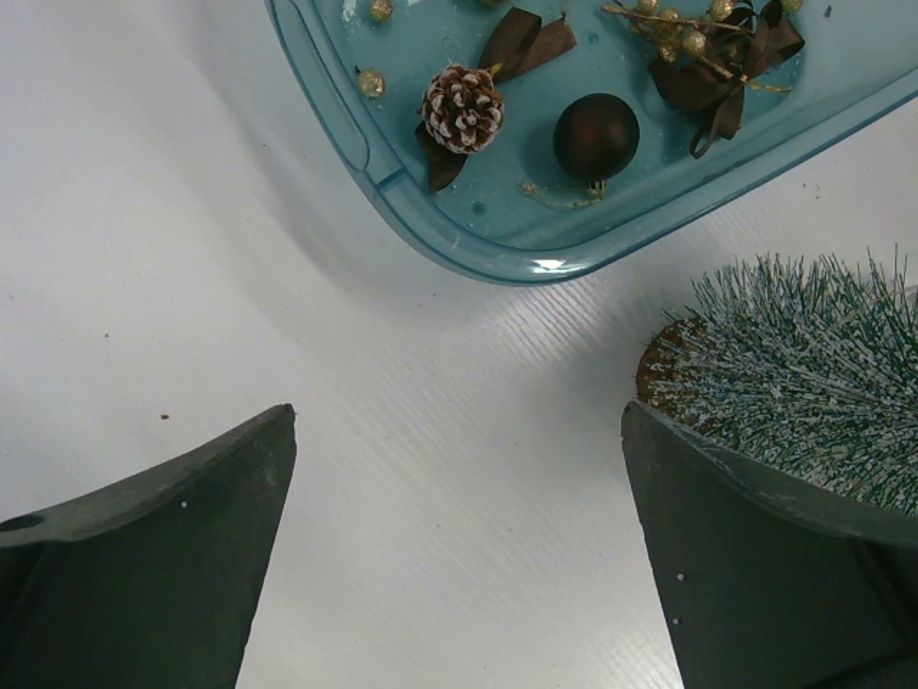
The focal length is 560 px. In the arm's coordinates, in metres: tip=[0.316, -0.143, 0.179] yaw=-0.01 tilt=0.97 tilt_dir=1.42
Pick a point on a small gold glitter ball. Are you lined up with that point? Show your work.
Small gold glitter ball: pixel (375, 86)
Where the gripper would land if lowered straight down: (403, 405)
Offset right in the picture ≈ -0.018 m
Offset up in the picture ≈ 0.178 m
Picture right, in the arm's axes = (cos(yaw), sin(yaw)) = (cos(-0.01), sin(-0.01)) = (1.000, -0.010)
Picture up, in the arm's axes = (-sin(yaw), cos(yaw)) = (0.010, 1.000)
Move = offset right × picture right + offset up × picture up = -0.018 × (1.000, -0.010) + 0.178 × (0.010, 1.000) = (-0.016, 0.178) m
Target = tip + move = (0.316, -0.143) + (-0.016, 0.178) = (0.300, 0.035) m
Distance to move = √((-0.016)² + 0.178²) = 0.179 m
Lined up (within 0.02 m)? 0.179 ≥ 0.02, so no
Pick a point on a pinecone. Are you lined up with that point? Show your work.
Pinecone: pixel (464, 104)
Where the gripper would land if lowered straight down: (403, 405)
Offset right in the picture ≈ 0.027 m
Offset up in the picture ≈ 0.156 m
Picture right, in the arm's axes = (cos(yaw), sin(yaw)) = (cos(-0.01), sin(-0.01)) = (1.000, -0.010)
Picture up, in the arm's axes = (-sin(yaw), cos(yaw)) = (0.010, 1.000)
Move = offset right × picture right + offset up × picture up = 0.027 × (1.000, -0.010) + 0.156 × (0.010, 1.000) = (0.029, 0.156) m
Target = tip + move = (0.316, -0.143) + (0.029, 0.156) = (0.345, 0.013) m
Distance to move = √(0.029² + 0.156²) = 0.159 m
Lined up (within 0.02 m)? 0.159 ≥ 0.02, so no
